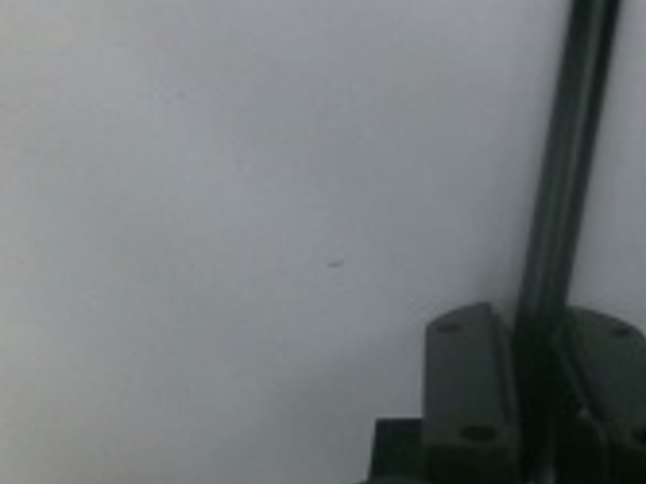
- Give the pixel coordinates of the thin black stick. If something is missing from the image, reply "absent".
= <578, 110>
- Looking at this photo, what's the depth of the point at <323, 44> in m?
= 0.11
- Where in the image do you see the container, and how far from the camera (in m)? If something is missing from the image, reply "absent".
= absent
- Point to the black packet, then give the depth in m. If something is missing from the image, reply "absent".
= absent
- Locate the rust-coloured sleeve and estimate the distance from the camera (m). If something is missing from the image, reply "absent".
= absent
